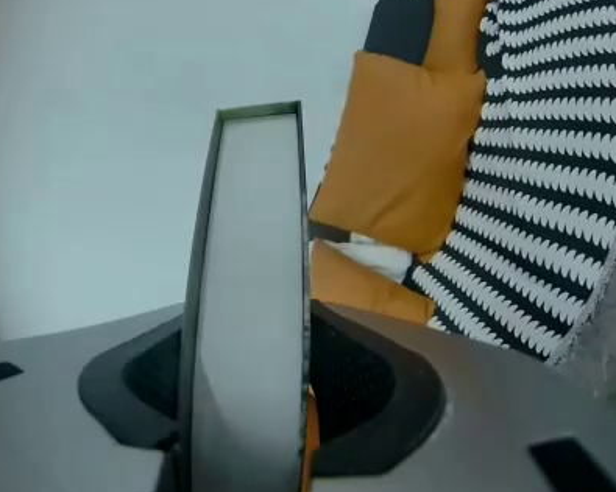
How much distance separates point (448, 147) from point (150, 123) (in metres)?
0.90

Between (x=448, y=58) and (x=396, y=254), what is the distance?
0.57 metres

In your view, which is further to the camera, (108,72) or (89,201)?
(89,201)

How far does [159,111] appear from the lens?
1.969 ft

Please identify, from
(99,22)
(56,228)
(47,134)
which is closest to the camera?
(99,22)

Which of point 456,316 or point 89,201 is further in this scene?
point 89,201

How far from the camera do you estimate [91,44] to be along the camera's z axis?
1.368ft

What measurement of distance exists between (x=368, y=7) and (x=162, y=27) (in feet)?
2.40

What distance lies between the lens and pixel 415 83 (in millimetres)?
494

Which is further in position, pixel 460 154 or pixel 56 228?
pixel 56 228

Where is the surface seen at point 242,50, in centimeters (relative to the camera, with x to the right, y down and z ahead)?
(-19.0, -62.4, 56.7)

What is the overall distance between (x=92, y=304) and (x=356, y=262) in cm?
117.5

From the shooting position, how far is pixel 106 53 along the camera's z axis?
1.492ft

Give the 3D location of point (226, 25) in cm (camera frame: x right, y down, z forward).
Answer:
(-23.7, -70.7, 51.6)

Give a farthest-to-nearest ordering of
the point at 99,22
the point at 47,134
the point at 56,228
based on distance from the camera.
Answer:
1. the point at 56,228
2. the point at 47,134
3. the point at 99,22

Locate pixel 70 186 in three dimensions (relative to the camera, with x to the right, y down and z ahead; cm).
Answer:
(-93.2, -18.8, 62.5)

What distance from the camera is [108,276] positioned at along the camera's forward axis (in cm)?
80.9

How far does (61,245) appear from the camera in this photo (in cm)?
70.7

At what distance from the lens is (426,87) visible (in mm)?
486

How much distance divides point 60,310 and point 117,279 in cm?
51.3

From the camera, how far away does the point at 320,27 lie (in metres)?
0.57

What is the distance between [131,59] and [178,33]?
19.8cm

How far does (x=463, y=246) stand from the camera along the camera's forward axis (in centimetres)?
54.3
